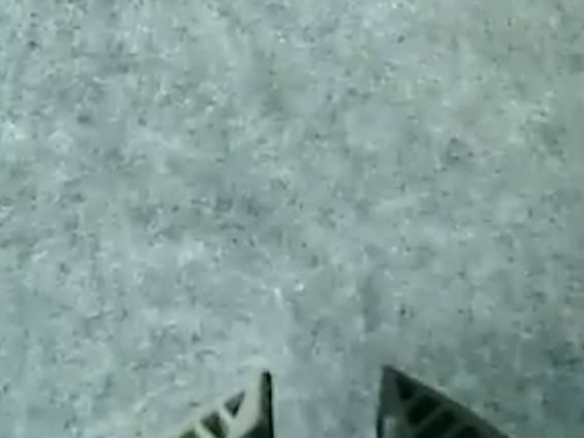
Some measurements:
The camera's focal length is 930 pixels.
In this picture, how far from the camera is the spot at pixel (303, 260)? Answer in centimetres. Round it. 16 centimetres
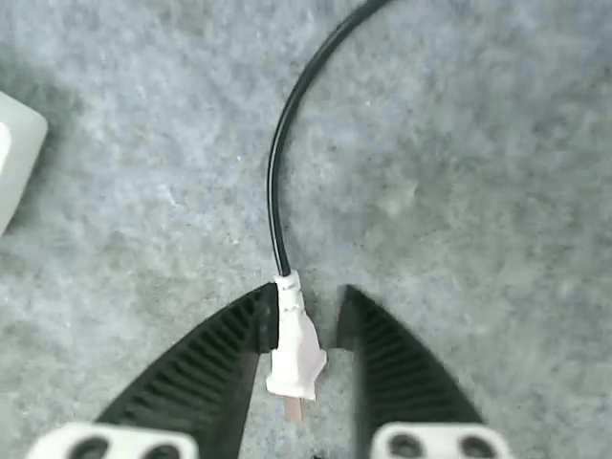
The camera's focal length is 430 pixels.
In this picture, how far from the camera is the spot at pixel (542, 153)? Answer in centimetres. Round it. 13 centimetres
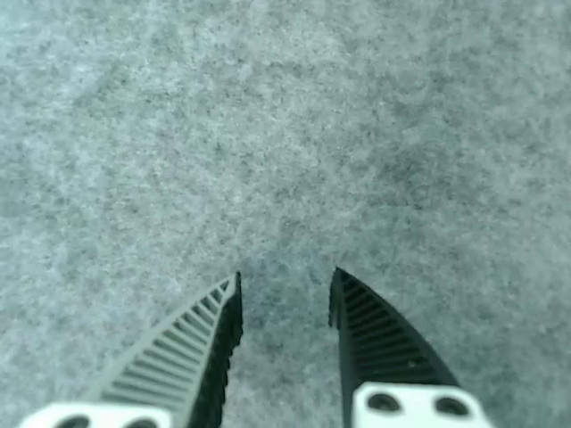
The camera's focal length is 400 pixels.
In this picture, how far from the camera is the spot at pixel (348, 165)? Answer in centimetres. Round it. 15 centimetres
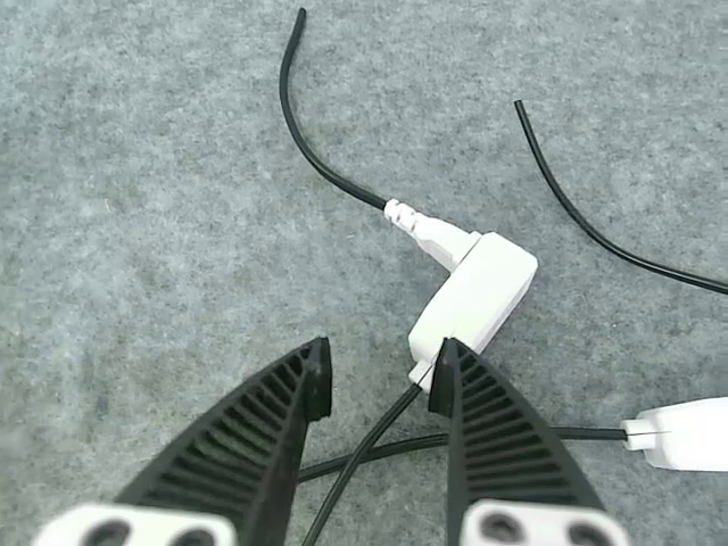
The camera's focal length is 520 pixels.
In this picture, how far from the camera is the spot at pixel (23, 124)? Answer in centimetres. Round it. 22 centimetres
